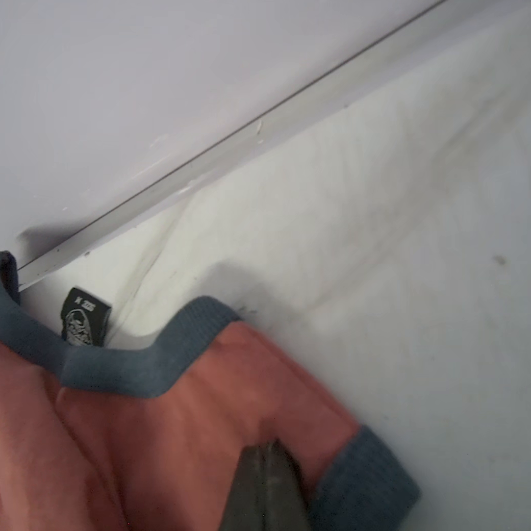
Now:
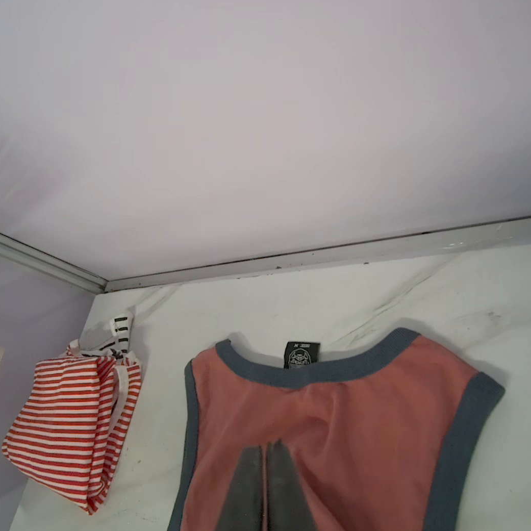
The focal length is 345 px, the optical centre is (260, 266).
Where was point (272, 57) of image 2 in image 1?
out of view
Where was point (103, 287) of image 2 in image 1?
out of view
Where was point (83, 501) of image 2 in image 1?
out of view
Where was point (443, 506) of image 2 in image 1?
out of view
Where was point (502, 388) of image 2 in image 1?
hidden
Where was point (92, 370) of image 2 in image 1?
out of view
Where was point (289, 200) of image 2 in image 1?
out of view
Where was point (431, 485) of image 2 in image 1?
out of view
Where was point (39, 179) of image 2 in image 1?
out of view
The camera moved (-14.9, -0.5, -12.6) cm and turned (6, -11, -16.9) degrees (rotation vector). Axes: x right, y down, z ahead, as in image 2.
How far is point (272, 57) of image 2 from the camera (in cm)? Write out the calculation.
Match in image 1: out of view, so can't triangulate
Depth by eye ≈ 19.3 cm
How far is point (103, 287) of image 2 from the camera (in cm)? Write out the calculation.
Match in image 1: out of view, so can't triangulate
Depth by eye ≈ 75.4 cm
